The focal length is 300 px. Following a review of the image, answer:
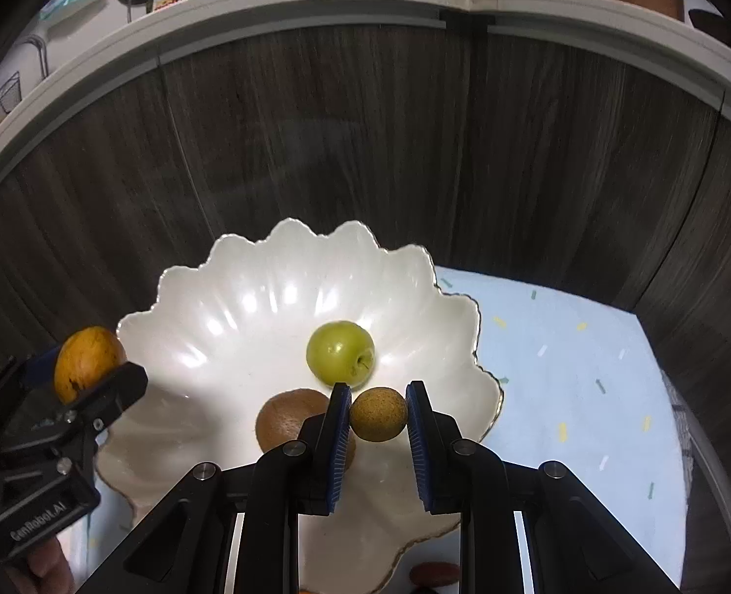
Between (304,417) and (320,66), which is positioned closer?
(304,417)

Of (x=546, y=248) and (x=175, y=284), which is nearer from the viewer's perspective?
(x=175, y=284)

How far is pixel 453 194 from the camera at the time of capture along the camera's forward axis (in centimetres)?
54.9

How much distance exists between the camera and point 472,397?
0.522ft

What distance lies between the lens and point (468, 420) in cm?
15.2

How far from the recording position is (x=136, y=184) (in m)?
0.292

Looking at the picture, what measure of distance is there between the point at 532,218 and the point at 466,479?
0.439 meters

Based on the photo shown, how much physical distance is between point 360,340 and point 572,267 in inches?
13.42

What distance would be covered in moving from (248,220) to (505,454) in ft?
1.390

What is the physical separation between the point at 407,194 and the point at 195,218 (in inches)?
13.77

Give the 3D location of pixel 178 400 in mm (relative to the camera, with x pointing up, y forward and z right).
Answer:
(-84, 207, -157)

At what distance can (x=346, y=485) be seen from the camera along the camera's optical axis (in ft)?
0.556

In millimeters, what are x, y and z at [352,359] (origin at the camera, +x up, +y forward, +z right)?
(-41, 196, -8)

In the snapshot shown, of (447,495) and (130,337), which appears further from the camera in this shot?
(130,337)

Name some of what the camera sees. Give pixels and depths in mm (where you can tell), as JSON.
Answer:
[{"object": "mango", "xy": [88, 360]}, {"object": "brown kiwi", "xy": [287, 417], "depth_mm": 156}, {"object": "green apple-like fruit", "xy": [339, 352], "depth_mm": 194}, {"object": "pale blue cloth", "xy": [569, 356], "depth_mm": 226}, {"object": "small round tan fruit", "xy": [378, 413], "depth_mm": 101}, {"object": "bowl", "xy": [201, 287], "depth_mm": 246}]

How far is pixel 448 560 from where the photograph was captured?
0.132m

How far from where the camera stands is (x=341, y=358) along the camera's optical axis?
0.194 metres

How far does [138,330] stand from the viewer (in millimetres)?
203
